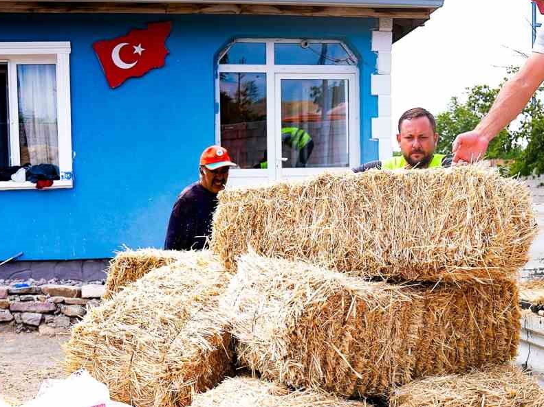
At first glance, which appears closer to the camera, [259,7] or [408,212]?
[408,212]

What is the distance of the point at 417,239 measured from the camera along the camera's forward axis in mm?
2960

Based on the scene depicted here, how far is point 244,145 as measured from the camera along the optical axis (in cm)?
983

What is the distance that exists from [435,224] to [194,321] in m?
1.40

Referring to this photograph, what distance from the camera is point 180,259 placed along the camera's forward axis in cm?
496

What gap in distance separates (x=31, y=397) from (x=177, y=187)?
4.24 m

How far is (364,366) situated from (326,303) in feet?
1.10

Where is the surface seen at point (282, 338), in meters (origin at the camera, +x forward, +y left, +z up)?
(2.87, -0.04, -0.53)

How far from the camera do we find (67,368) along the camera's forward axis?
4.48 metres

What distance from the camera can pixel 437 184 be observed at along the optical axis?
298cm

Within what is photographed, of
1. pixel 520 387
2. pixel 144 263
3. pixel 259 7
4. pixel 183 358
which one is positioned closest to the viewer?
pixel 520 387

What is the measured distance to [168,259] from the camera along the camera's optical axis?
5.20m

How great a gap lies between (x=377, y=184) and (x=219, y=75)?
691 cm

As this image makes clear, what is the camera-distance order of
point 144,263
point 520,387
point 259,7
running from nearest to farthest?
point 520,387, point 144,263, point 259,7

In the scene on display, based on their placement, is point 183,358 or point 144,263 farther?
point 144,263

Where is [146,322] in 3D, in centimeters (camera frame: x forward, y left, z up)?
(401, 65, -63)

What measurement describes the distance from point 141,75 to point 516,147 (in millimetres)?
10218

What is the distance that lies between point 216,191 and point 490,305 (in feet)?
10.8

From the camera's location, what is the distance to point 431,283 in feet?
10.1

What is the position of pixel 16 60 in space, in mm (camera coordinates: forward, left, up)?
(9828, 3172, 1801)

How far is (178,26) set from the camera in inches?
379

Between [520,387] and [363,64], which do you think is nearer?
[520,387]

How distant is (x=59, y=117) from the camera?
9689 millimetres
